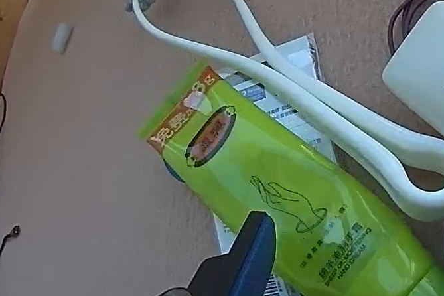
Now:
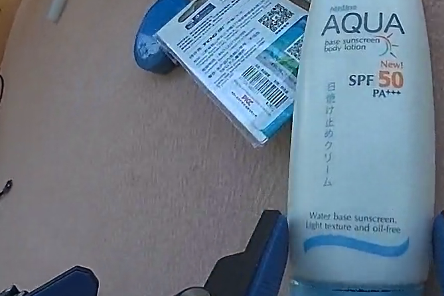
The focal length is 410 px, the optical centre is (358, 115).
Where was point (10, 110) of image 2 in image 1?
[13, 140]
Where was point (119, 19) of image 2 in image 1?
[136, 81]
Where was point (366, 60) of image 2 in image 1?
out of view
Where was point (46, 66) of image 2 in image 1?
[51, 105]
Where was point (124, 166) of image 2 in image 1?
[157, 280]
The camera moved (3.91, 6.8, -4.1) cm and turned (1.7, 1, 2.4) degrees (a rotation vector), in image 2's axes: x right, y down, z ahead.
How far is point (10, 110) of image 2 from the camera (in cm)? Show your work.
Same point in image 1: (13, 140)
Lens distortion: too large to triangulate
Estimated depth ≈ 40.7 cm
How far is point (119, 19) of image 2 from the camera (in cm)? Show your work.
Same point in image 1: (136, 81)
Lens distortion: too large to triangulate
Estimated depth ≈ 28.1 cm
